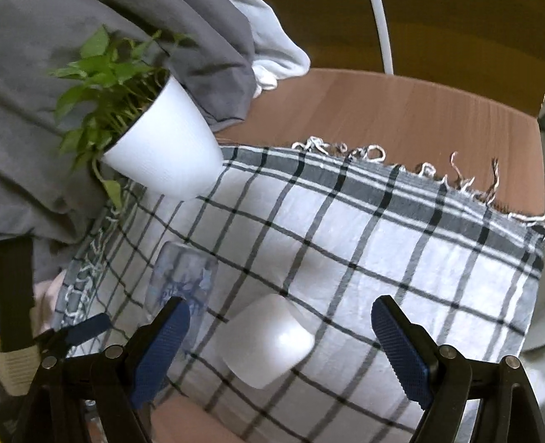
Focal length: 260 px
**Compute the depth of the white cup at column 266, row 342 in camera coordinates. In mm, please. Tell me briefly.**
Roughly 181 millimetres from the viewpoint.

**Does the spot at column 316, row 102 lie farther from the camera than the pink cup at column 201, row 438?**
yes

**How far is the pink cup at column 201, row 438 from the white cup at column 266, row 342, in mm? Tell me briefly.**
122 millimetres

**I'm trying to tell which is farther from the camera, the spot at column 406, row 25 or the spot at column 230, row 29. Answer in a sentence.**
The farther one is the spot at column 230, row 29.

